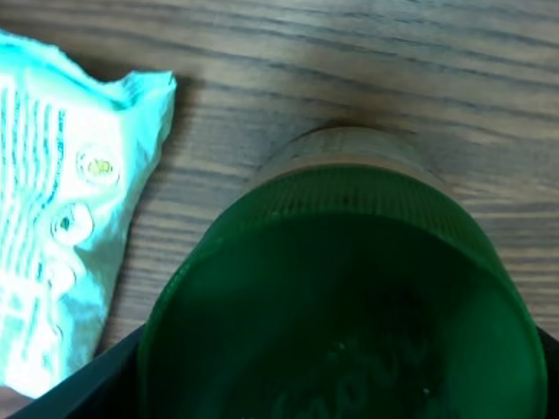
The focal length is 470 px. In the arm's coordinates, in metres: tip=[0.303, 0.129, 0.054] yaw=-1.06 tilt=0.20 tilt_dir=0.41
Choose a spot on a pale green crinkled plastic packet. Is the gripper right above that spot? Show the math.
Pale green crinkled plastic packet: pixel (26, 140)
Going straight down, the gripper lands at: (346, 343)
Offset right in the picture ≈ -0.085 m
Offset up in the picture ≈ 0.035 m
Picture right, in the arm's axes = (cos(yaw), sin(yaw)) = (cos(-1.06), sin(-1.06)) = (0.489, -0.872)
Picture up, in the arm's axes = (-sin(yaw), cos(yaw)) = (0.872, 0.489)
Move = offset right × picture right + offset up × picture up = -0.085 × (0.489, -0.872) + 0.035 × (0.872, 0.489) = (-0.011, 0.091) m
Goal = tip + move = (0.303, 0.129) + (-0.011, 0.091) = (0.292, 0.220) m
Length of the move = √((-0.011)² + 0.091²) = 0.092 m
Lined up (within 0.02 m)? 0.092 ≥ 0.02, so no
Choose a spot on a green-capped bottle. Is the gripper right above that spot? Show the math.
Green-capped bottle: pixel (340, 324)
Going straight down, the gripper lands at: (346, 343)
Offset right in the picture ≈ -0.001 m
Offset up in the picture ≈ 0.016 m
Picture right, in the arm's axes = (cos(yaw), sin(yaw)) = (cos(-1.06), sin(-1.06)) = (0.489, -0.872)
Picture up, in the arm's axes = (-sin(yaw), cos(yaw)) = (0.872, 0.489)
Move = offset right × picture right + offset up × picture up = -0.001 × (0.489, -0.872) + 0.016 × (0.872, 0.489) = (0.013, 0.009) m
Goal = tip + move = (0.303, 0.129) + (0.013, 0.009) = (0.316, 0.138) m
Length of the move = √(0.013² + 0.009²) = 0.016 m
Lined up (within 0.02 m)? 0.016 < 0.02, so yes
